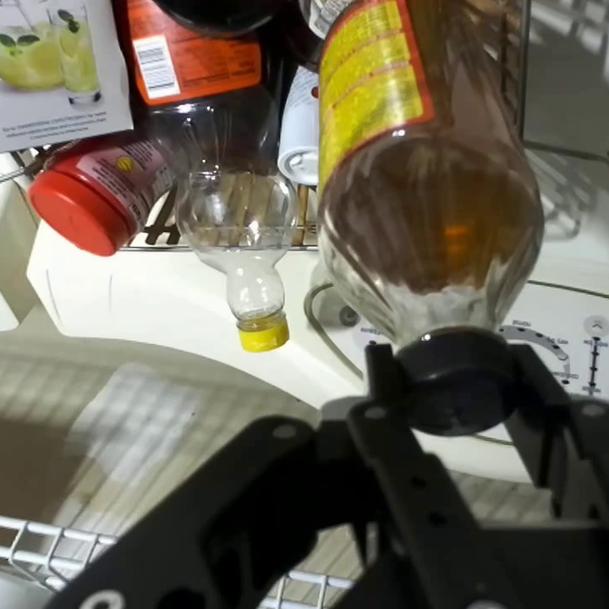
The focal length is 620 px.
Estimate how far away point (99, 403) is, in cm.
81.7
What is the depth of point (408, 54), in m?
0.202
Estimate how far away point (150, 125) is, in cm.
37.2
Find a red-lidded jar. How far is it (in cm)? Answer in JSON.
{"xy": [101, 184], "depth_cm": 37.2}
